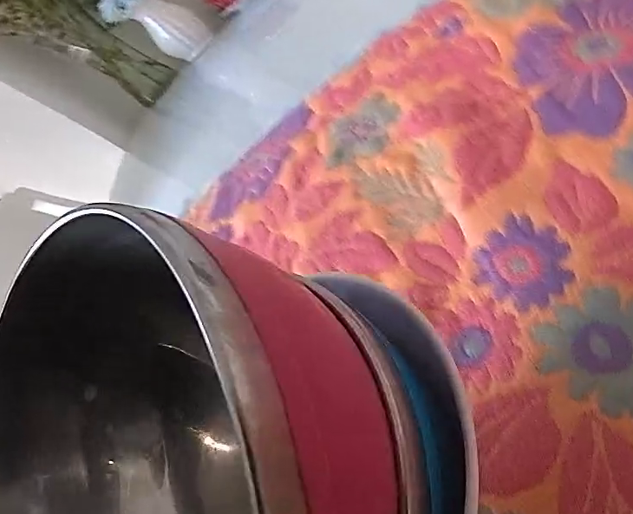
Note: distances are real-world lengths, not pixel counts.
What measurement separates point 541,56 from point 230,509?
24.4 centimetres

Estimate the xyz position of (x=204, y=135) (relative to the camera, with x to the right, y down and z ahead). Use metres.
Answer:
(-0.127, -0.143, 0.595)

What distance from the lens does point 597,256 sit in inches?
6.45

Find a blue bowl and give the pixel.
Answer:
[433,427]

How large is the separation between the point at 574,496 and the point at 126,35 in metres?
1.03

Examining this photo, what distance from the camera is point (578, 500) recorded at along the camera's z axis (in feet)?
0.41

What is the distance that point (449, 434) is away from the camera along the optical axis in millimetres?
97

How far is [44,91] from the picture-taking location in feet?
2.88

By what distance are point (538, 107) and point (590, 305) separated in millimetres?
109

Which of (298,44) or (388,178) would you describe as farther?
(298,44)

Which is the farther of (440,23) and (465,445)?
(440,23)

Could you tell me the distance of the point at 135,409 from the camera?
0.14m

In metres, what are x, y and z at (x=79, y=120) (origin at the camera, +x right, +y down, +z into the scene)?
(-0.438, -0.279, 0.917)

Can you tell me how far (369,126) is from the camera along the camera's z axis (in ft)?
1.03

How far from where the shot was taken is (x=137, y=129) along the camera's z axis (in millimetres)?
977

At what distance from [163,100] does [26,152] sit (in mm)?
281

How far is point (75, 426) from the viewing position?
5.50 inches

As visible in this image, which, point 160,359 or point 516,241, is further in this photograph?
point 516,241
